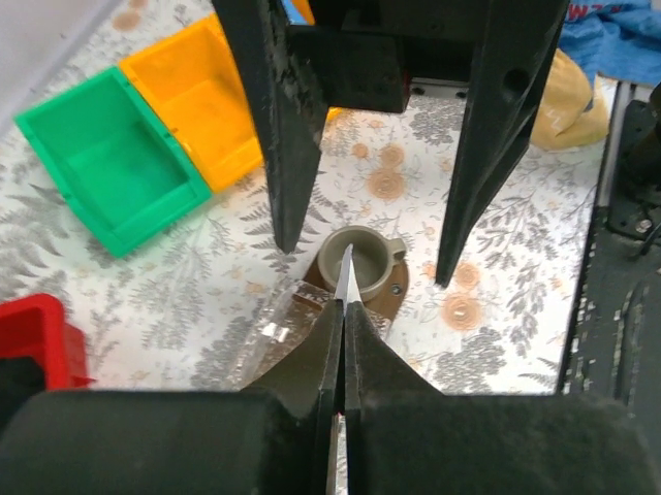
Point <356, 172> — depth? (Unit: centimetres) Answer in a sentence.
In this image, the depth of point <356, 172> is roughly 53.2cm.
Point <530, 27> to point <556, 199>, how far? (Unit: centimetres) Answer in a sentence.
The distance separating point <530, 27> and point <556, 199> is roughly 43.7cm.
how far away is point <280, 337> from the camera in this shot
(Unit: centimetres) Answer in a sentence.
Looking through the camera, point <280, 337> is about 42.6cm away.
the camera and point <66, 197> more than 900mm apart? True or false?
False
